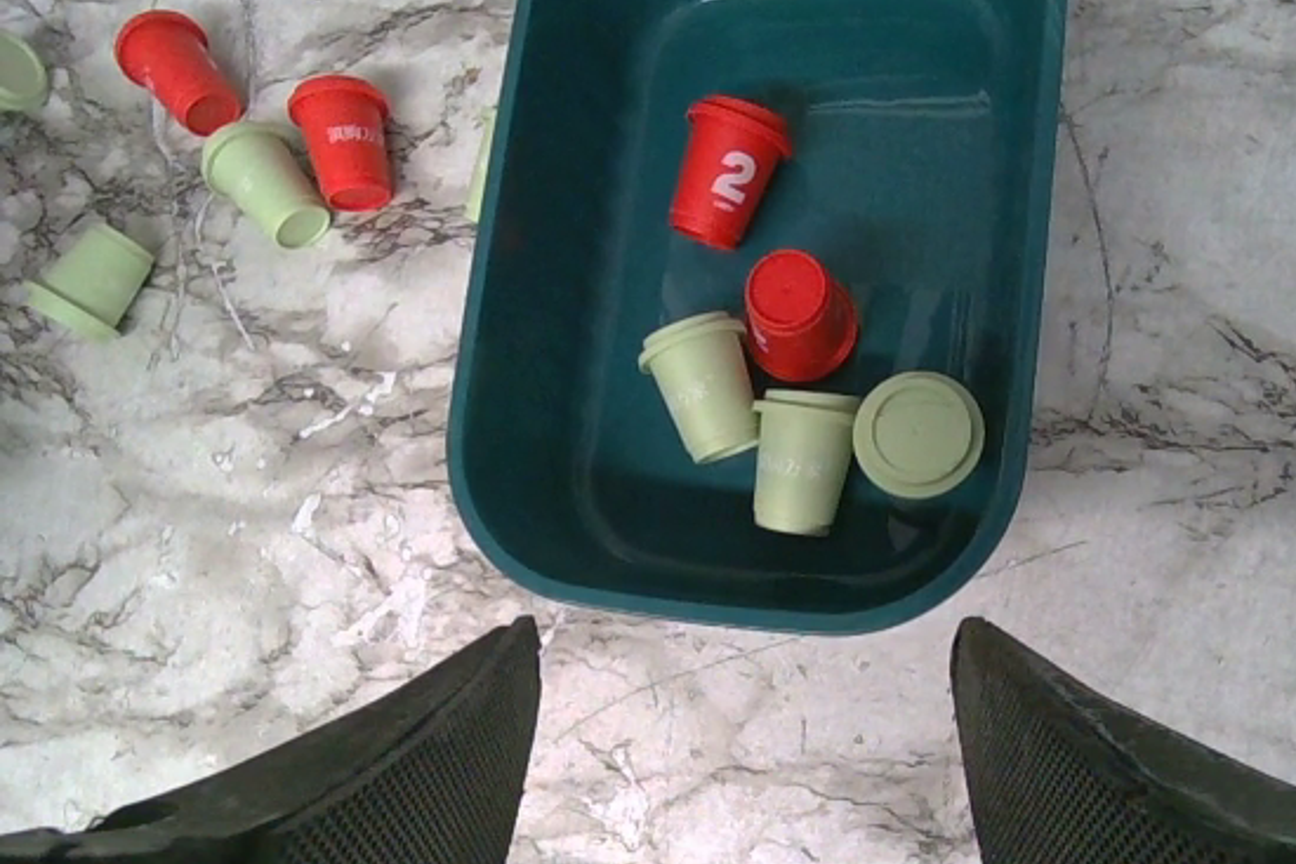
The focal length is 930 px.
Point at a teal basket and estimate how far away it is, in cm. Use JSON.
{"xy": [913, 78], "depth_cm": 31.6}
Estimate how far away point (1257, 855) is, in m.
0.061
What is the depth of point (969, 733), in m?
0.137
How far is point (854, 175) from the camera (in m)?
0.317
